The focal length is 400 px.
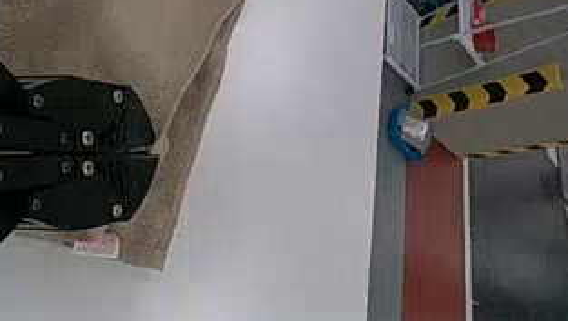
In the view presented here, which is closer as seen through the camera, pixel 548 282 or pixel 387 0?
pixel 387 0

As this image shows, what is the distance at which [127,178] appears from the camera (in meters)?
0.206

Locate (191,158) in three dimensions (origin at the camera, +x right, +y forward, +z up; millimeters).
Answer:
(-75, 318, 2)

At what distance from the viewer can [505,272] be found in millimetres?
3321

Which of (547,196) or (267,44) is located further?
(547,196)

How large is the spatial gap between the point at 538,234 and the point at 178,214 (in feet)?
16.370

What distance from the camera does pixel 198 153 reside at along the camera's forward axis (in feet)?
1.106

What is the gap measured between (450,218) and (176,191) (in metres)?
2.686

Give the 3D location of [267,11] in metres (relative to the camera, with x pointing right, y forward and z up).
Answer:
(-0.018, 0.427, 0.163)

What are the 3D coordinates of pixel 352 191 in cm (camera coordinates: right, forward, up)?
(8.5, 48.8, -3.8)

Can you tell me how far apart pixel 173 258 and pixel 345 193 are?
0.237 m

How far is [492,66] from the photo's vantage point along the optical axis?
2108 mm

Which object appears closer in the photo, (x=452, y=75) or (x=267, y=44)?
(x=267, y=44)

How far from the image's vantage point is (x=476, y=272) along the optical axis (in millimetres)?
2875

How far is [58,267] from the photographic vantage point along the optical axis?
250 millimetres

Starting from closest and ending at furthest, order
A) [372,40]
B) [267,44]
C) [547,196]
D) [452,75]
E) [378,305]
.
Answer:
[267,44] → [372,40] → [378,305] → [452,75] → [547,196]

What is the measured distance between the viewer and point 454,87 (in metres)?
2.245

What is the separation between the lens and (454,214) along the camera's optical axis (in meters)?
2.711

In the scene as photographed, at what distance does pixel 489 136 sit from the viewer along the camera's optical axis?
2.509 meters

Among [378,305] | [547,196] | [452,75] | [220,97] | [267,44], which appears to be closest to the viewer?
[220,97]

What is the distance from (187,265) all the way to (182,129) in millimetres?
109

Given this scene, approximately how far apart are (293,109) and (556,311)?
518.1 centimetres

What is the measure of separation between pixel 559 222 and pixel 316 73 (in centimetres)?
605.5
